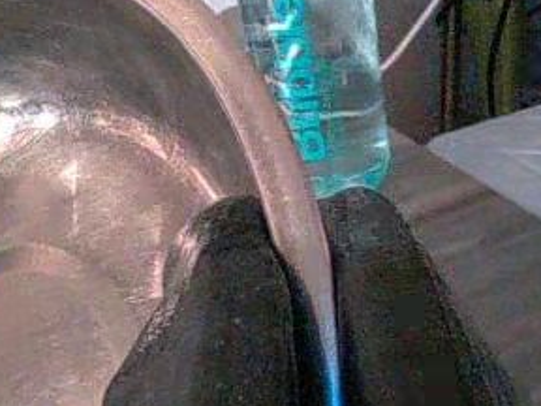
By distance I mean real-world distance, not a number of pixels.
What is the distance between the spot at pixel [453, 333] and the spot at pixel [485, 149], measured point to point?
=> Approximately 440 mm.
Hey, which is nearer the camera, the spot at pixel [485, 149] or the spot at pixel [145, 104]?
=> The spot at pixel [145, 104].
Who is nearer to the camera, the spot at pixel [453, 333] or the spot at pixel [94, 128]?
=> The spot at pixel [453, 333].
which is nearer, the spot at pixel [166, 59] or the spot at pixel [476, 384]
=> The spot at pixel [476, 384].
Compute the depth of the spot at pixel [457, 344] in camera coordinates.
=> Approximately 66 mm.
